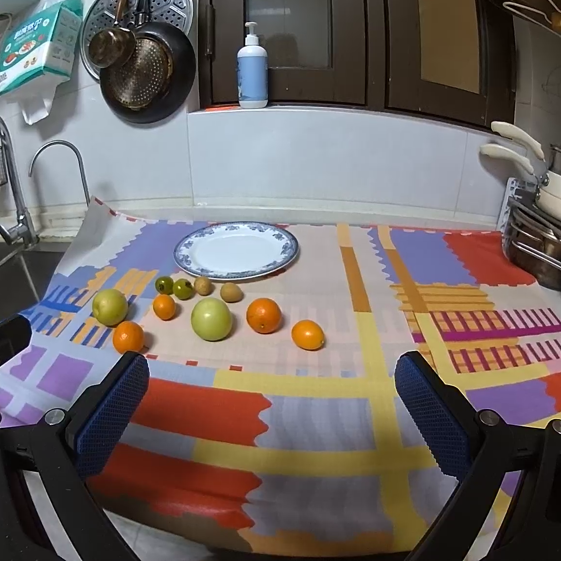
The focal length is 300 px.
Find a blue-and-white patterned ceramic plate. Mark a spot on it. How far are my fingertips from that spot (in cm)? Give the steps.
Where the fingertips would meet: at (274, 346), depth ≈ 12.9 cm
Blue-and-white patterned ceramic plate: at (242, 250), depth ≈ 53.5 cm
Ahead = object depth - fingertip depth = 53.5 - 12.9 = 40.6 cm
Right of the fingertips ≈ -5.5 cm
Down from the fingertips ≈ -6.0 cm
Distance = sqrt(ahead^2 + right^2 + down^2) = sqrt(40.6^2 + (-5.5)^2 + (-6.0)^2) = 41.4 cm
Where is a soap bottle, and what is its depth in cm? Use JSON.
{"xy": [253, 57], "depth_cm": 47.5}
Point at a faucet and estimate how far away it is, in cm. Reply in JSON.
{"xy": [23, 230], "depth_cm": 59.0}
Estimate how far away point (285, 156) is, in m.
0.569
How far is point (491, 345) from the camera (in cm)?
30.6
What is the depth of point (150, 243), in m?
0.570
